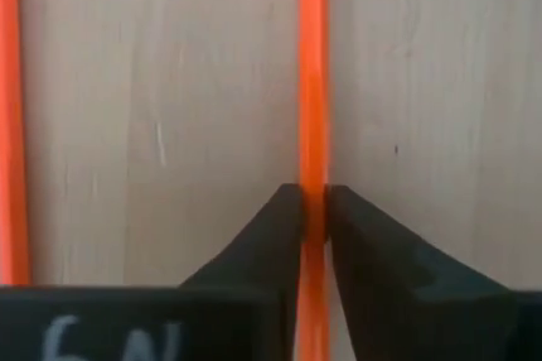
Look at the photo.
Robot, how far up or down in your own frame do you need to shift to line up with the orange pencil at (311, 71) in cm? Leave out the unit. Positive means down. -3.7
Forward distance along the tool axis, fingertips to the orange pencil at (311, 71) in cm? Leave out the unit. 0.6
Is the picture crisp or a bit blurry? A bit blurry
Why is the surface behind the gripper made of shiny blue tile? It isn't blue tile; it's a pale, wood-like surface.
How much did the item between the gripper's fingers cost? Can't tell from the photo
